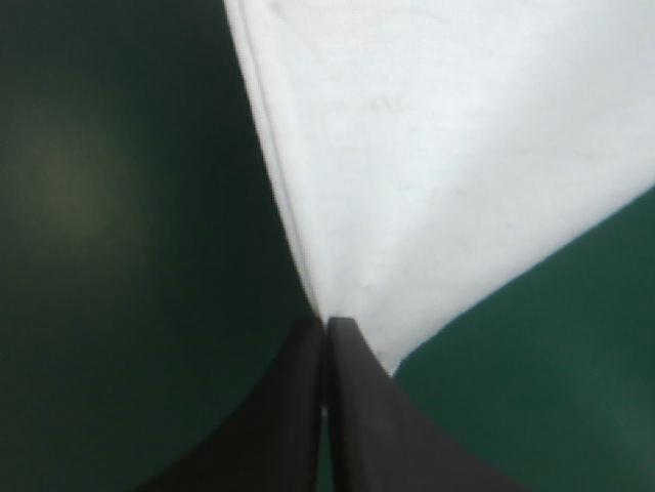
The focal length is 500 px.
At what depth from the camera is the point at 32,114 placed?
0.490 feet

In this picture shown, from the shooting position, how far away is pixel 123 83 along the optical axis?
0.492 feet

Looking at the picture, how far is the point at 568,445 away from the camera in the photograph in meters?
0.206

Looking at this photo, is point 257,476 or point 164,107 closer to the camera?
point 257,476

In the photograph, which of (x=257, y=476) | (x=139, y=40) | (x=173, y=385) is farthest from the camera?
(x=173, y=385)

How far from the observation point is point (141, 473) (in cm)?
19.5

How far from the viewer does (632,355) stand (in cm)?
19.5

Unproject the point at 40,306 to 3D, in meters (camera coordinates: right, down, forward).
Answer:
(-0.093, 0.028, 0.169)

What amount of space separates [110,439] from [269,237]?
3.87 inches

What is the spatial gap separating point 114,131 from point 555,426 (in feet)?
0.640

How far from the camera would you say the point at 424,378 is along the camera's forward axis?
186 millimetres

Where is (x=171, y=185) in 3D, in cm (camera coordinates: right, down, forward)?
(-4.8, -1.1, 16.0)

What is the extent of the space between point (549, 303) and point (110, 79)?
16.4 centimetres

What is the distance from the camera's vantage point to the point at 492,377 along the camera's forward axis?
0.191m

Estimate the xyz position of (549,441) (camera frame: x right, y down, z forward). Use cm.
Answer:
(9.0, 8.8, 20.4)

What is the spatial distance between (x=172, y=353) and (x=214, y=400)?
0.99 inches

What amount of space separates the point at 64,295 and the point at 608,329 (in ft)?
0.634

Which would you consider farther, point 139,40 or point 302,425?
point 139,40

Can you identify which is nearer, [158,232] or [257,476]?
[257,476]

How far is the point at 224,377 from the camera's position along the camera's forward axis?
18.5 centimetres

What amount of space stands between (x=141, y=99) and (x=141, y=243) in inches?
1.83

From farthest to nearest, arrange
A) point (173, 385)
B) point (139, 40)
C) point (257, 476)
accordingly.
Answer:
point (173, 385) > point (139, 40) > point (257, 476)

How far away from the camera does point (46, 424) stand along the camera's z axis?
18.3cm
